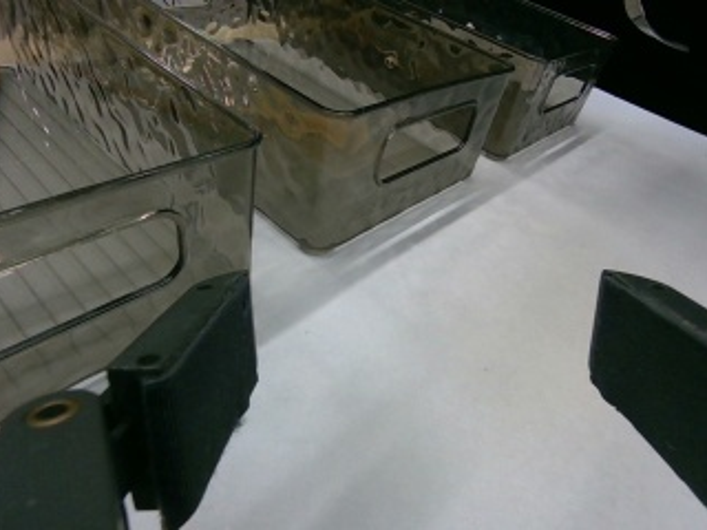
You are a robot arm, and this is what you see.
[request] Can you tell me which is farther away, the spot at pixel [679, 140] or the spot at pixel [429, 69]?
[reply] the spot at pixel [679, 140]
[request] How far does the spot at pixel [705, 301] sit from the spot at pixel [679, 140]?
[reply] 260 mm
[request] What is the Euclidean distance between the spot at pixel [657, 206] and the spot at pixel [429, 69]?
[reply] 198 mm
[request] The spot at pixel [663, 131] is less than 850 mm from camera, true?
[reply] yes
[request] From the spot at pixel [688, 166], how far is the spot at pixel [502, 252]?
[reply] 266 mm
